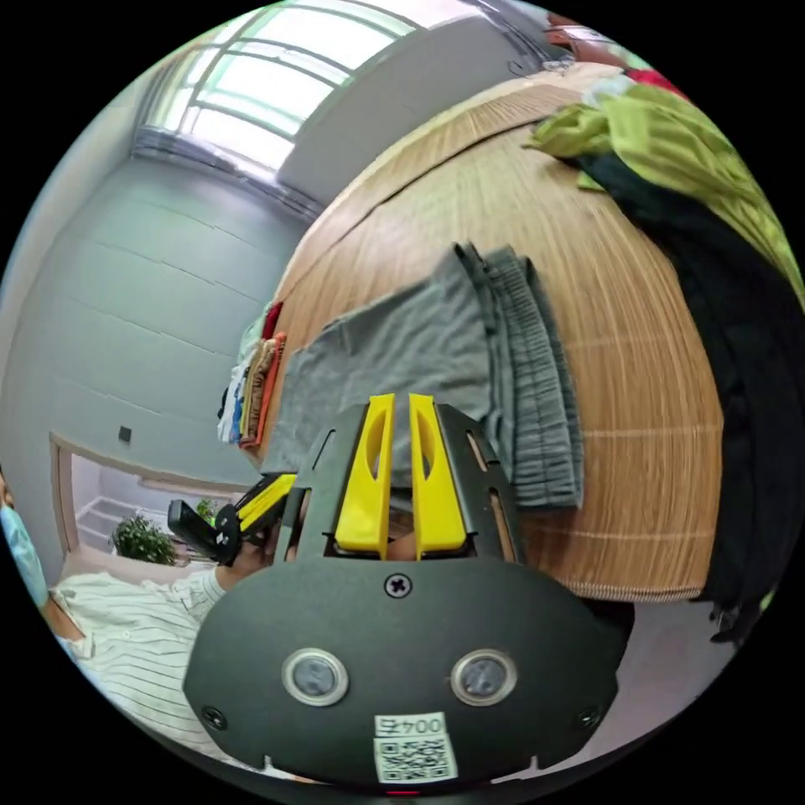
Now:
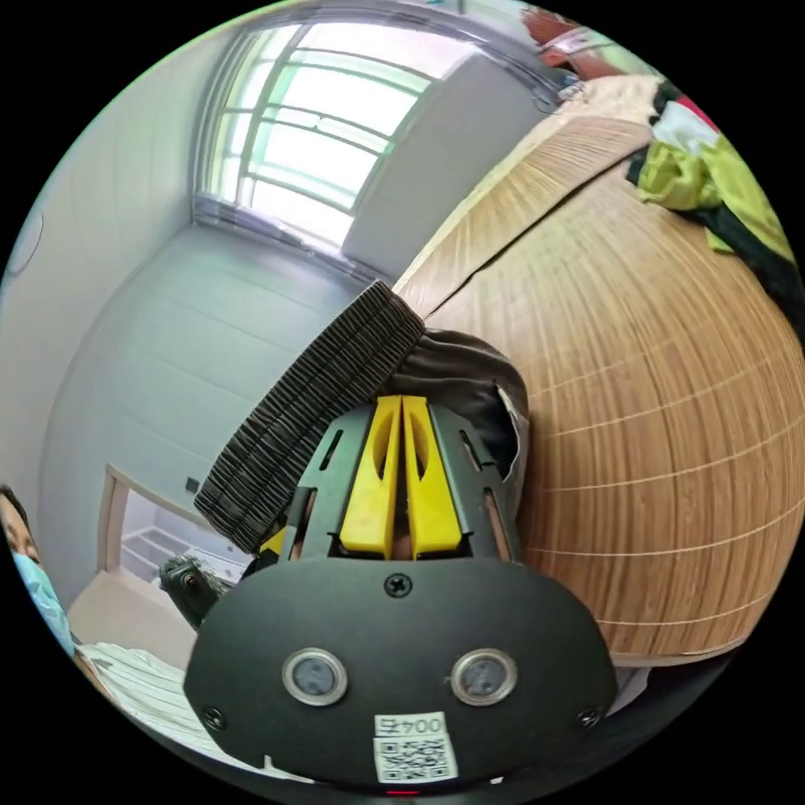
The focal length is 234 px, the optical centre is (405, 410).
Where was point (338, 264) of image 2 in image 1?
[270, 190]
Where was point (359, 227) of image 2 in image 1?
[298, 154]
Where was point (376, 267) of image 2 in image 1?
[309, 194]
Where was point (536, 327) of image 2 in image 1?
[400, 259]
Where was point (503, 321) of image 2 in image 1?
[381, 254]
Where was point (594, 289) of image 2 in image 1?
[452, 226]
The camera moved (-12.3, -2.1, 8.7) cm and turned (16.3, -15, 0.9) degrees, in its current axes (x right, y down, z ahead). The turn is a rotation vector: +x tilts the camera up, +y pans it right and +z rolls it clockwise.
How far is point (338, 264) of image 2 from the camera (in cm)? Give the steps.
Same point in image 1: (270, 190)
Lens distortion: too large to triangulate
Depth ≈ 234.1 cm
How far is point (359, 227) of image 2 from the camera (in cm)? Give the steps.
Same point in image 1: (298, 154)
Lens distortion: too large to triangulate
Depth ≈ 198.9 cm
